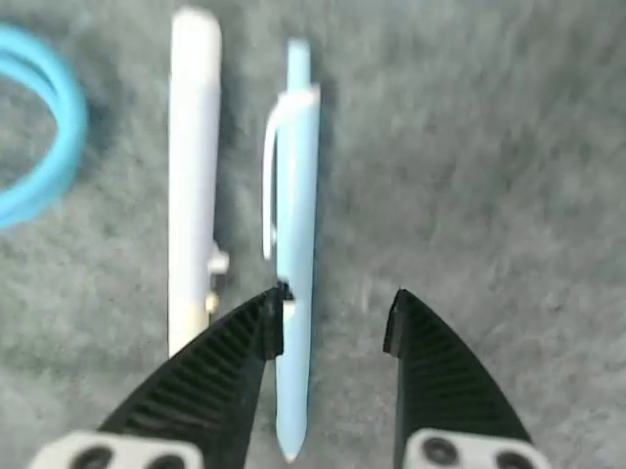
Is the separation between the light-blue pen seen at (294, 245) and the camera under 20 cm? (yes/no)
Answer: yes
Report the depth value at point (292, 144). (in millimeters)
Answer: 122
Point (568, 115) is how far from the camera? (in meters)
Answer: 0.124
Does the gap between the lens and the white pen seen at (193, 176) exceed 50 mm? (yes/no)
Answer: yes
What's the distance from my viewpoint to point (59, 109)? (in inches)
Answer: 4.6
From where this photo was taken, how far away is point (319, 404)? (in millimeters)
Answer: 165
